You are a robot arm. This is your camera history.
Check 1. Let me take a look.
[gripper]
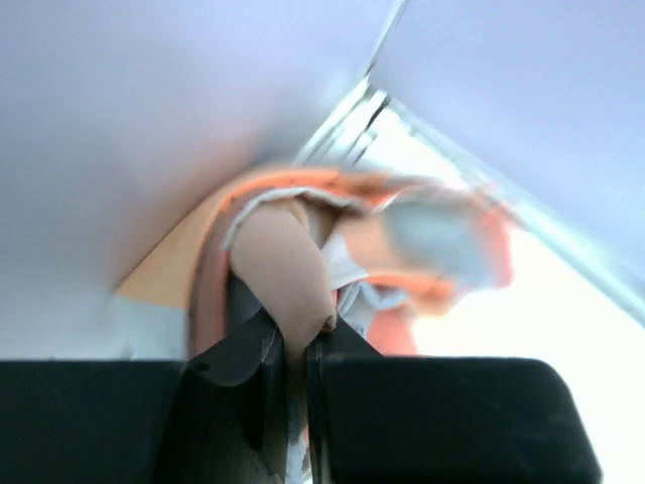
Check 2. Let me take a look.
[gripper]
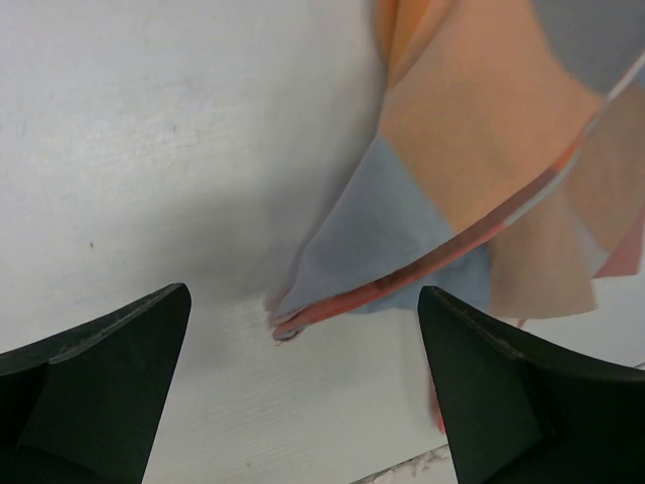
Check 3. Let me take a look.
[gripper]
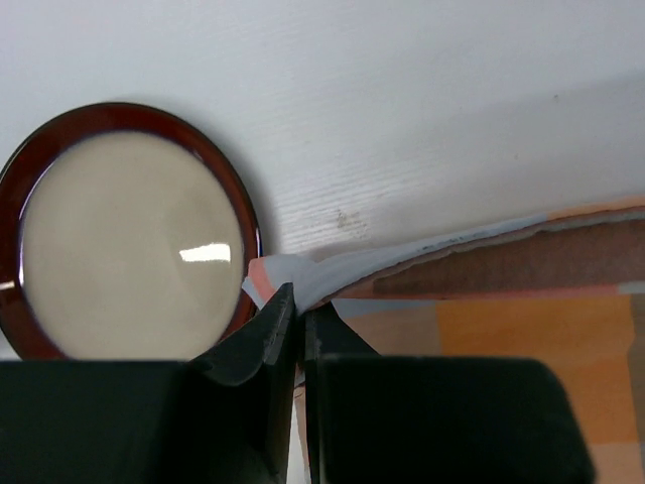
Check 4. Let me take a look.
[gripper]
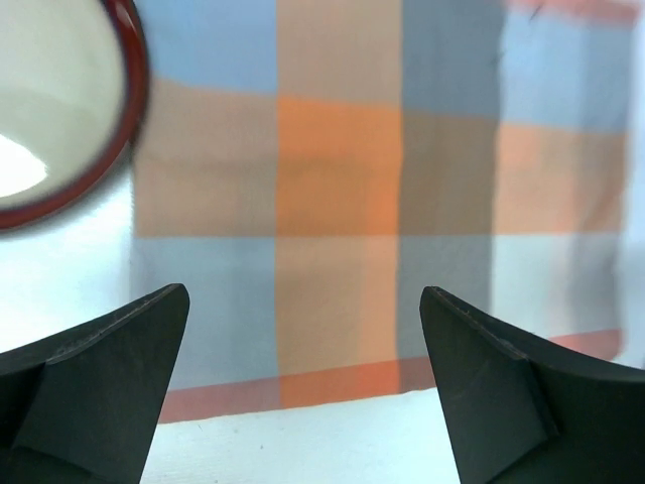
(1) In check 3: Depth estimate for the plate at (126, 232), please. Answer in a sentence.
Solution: Its depth is about 27.1 cm.
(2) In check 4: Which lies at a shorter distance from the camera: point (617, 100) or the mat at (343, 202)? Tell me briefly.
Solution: The mat at (343, 202), I think.
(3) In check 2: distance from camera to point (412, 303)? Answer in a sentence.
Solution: Point (412, 303) sits about 24.3 cm away.
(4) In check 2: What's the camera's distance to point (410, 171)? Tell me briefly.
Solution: Depth: 17.8 cm.
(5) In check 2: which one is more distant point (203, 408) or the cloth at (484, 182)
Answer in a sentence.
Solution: That's point (203, 408).
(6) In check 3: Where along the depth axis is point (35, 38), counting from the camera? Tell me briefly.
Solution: About 27.6 cm from the camera.
